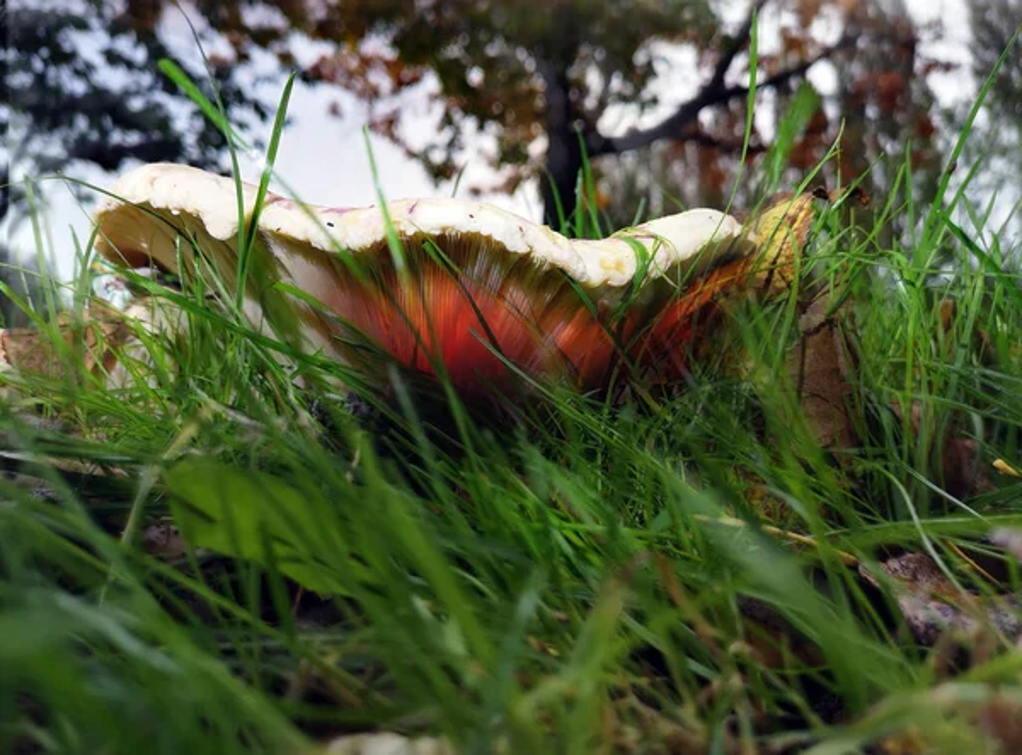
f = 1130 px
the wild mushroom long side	4.9 inches
